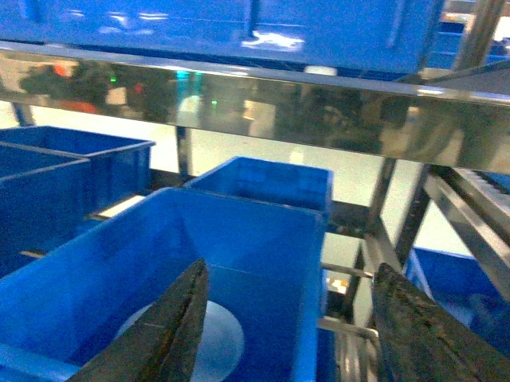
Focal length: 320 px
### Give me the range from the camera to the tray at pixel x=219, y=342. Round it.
19 inches

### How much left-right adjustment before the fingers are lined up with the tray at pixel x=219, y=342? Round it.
left 3 inches

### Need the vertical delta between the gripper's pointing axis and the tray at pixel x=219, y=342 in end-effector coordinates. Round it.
down 14 inches

